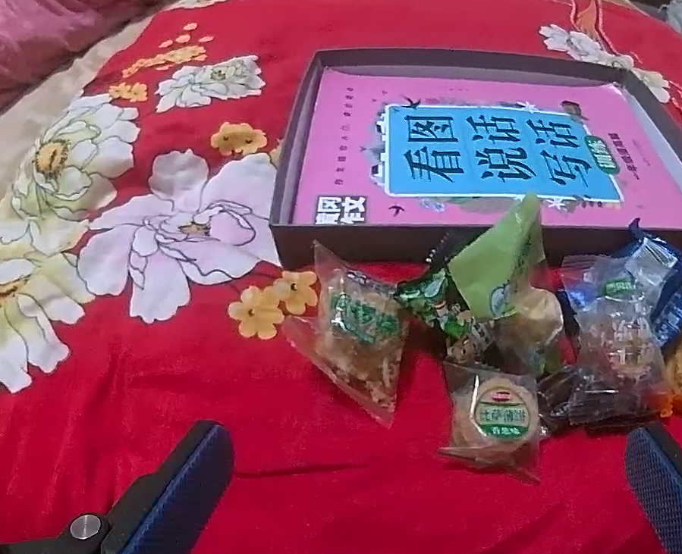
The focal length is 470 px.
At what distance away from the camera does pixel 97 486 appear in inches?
7.93

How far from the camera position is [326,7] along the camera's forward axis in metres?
0.528

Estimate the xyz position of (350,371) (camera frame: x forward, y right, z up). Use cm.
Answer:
(21.0, 0.4, -4.3)

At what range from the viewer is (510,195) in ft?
0.949

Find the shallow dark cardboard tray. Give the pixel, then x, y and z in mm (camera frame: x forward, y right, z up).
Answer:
[299, 234], at (247, -22, 22)

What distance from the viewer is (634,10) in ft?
1.929

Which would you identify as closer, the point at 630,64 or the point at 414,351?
the point at 414,351

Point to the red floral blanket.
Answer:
(330, 529)

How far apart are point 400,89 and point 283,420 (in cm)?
29.5

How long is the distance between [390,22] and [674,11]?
136.8cm

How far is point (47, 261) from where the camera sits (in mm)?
276

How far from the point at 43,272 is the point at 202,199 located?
125mm

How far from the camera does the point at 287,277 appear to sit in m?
0.244

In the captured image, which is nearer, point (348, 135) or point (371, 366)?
point (371, 366)

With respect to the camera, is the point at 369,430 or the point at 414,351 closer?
the point at 369,430

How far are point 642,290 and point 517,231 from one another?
6.7cm

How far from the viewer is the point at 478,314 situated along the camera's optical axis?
0.621 feet

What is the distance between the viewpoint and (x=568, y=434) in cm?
19.6

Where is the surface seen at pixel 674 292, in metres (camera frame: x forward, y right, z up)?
(0.197, 0.170, -0.007)
